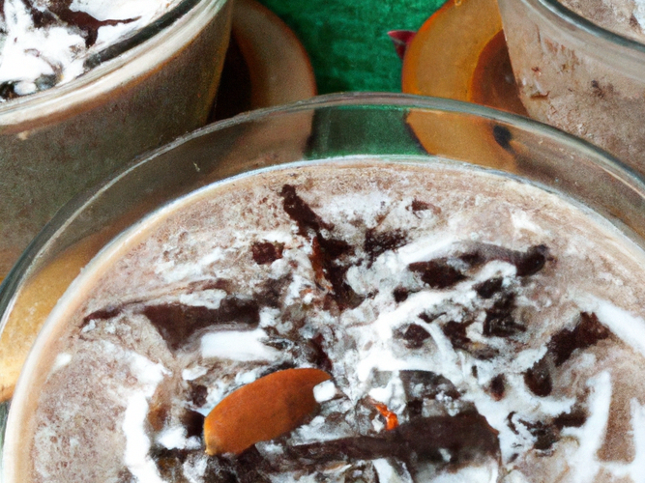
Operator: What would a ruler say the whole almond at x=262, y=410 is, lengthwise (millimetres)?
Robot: 24
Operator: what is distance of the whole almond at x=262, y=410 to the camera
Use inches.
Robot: 11
